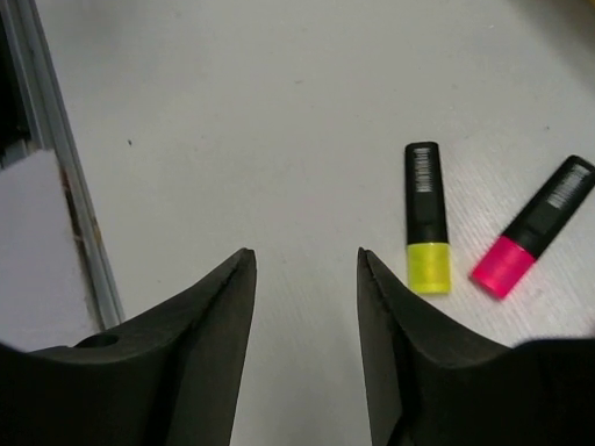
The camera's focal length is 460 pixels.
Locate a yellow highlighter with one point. (425, 218)
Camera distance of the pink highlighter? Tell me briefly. The scene depth at the pink highlighter is 10.9 inches.
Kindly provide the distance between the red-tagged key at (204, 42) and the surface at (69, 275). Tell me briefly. I can't see the red-tagged key here.
